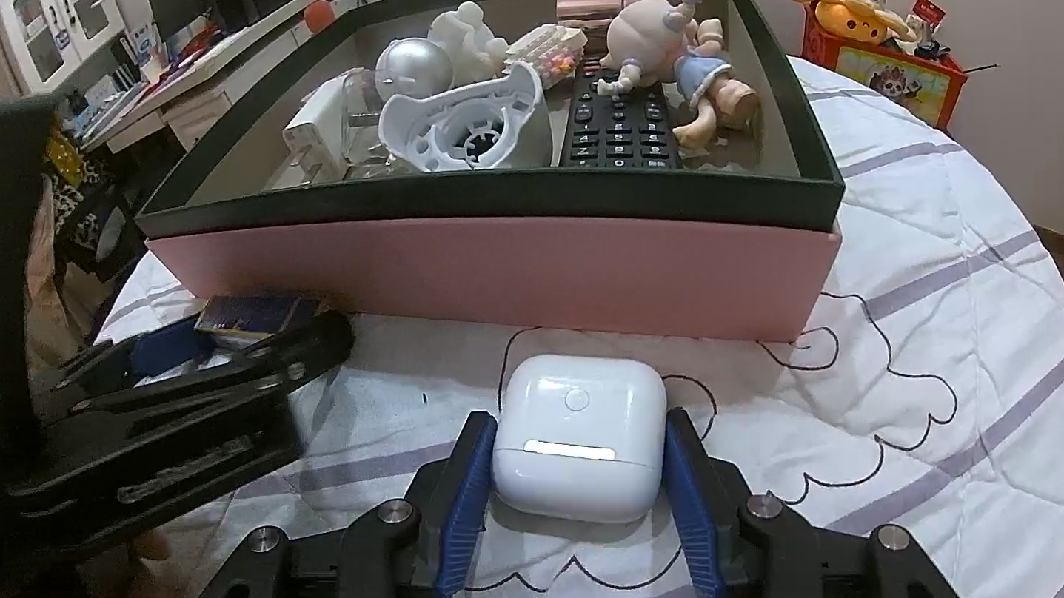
is the white earbud case at (579, 435) over 9 cm wide
Return a boolean. Answer: False
Tell me the distance from the camera to the white earbud case at (579, 435). I need it in centimeters. A rough figure will do. Number only. Answer: 10
Between the white earbud case at (579, 435) and the pink box at (494, 277), how far is it, in centimeters? A rough figure will do. Number only. Answer: 5
